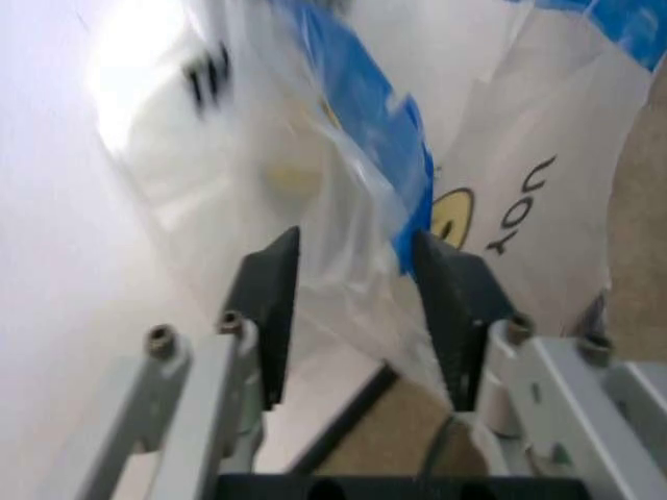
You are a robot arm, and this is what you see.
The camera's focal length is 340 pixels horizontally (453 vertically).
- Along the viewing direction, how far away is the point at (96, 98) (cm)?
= 26
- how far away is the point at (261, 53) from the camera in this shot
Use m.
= 0.28
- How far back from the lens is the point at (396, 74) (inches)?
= 14
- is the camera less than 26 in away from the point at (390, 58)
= Yes.
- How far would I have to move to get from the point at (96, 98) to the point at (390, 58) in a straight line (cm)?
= 27
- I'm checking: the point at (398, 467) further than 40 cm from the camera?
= Yes.
